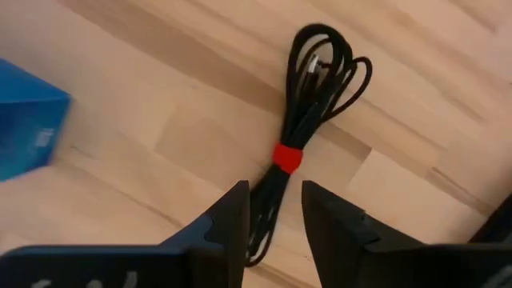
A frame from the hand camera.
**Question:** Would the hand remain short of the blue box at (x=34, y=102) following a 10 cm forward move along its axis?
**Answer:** Nope

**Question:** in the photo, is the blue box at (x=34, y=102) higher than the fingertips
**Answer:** Yep

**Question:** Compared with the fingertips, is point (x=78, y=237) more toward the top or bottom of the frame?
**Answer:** Bottom

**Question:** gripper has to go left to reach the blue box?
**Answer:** Yep

